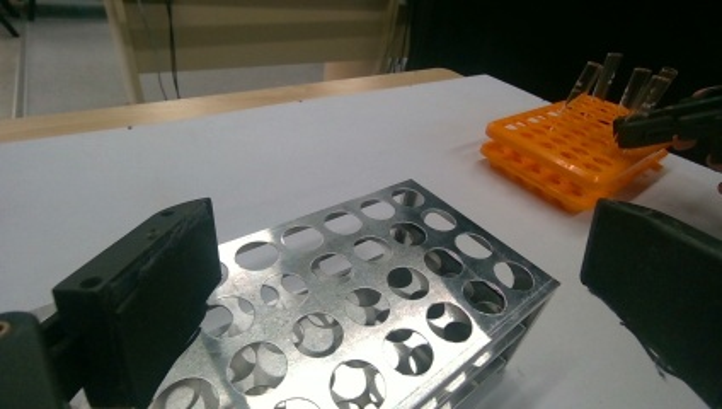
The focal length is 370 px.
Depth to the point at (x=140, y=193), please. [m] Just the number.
0.30
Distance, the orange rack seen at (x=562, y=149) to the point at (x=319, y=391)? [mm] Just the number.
338
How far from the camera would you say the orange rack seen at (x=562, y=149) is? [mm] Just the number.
358
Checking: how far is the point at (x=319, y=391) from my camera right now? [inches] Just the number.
5
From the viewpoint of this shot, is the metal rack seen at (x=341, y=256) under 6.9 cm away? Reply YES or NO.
NO.
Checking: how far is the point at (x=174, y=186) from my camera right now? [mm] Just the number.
311
